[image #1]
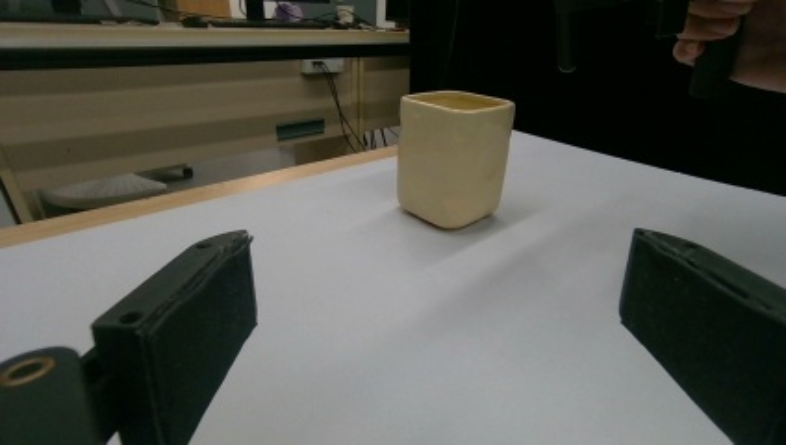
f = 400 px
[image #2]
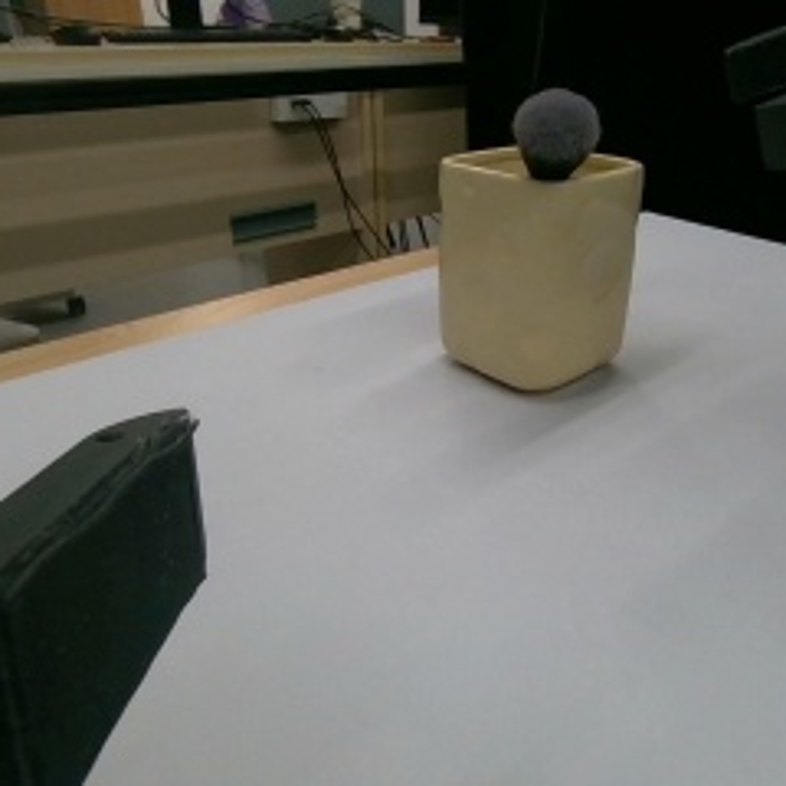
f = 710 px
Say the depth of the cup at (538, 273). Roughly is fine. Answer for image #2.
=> around 33 centimeters
